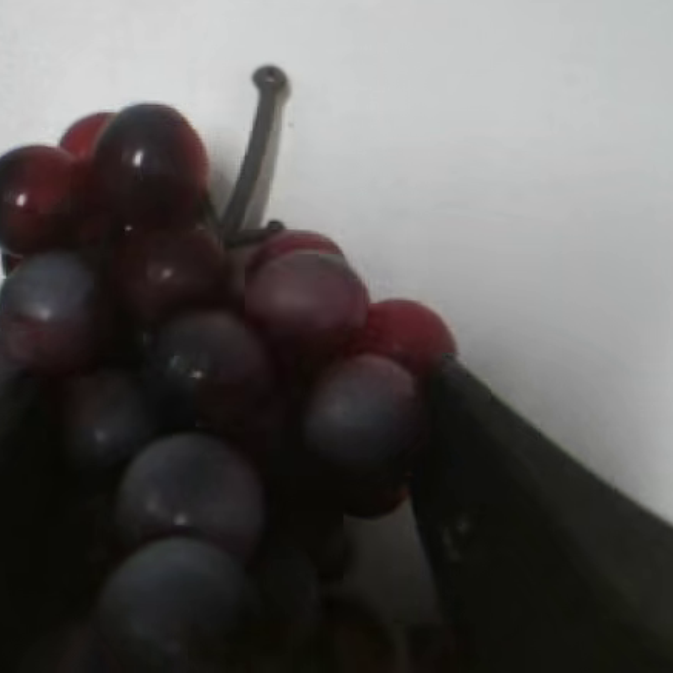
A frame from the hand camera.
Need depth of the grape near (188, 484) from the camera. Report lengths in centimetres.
10
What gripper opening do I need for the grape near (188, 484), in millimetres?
13
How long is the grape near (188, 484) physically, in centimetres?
2
